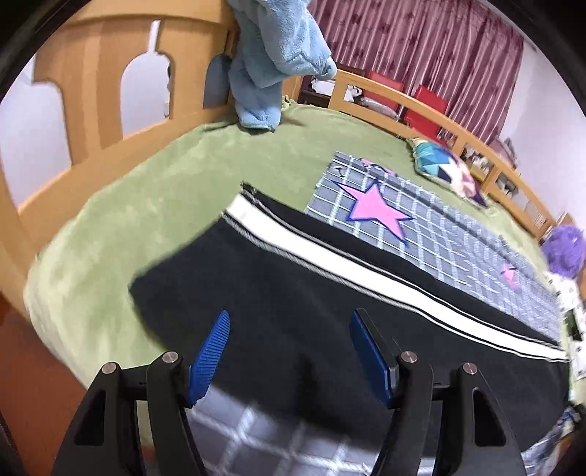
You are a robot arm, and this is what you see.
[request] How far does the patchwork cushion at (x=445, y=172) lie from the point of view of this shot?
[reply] 64.2 cm.
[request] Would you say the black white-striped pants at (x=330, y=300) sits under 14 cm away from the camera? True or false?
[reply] False.
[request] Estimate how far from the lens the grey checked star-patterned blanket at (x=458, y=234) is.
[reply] 43.3 cm.
